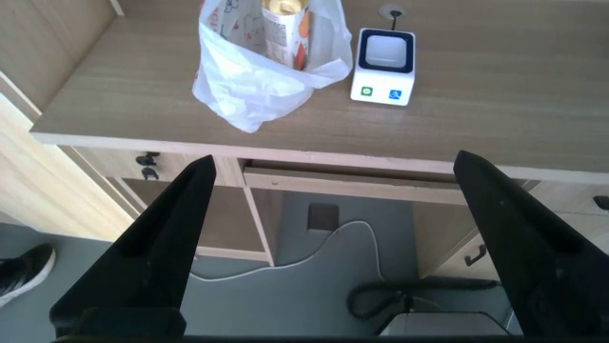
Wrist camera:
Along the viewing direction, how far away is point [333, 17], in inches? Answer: 19.4 in.
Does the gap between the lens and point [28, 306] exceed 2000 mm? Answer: No.
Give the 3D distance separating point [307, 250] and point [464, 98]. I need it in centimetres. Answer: 71.0 cm.
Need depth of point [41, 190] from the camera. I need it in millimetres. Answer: 748 mm.
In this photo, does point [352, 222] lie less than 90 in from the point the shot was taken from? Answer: Yes.
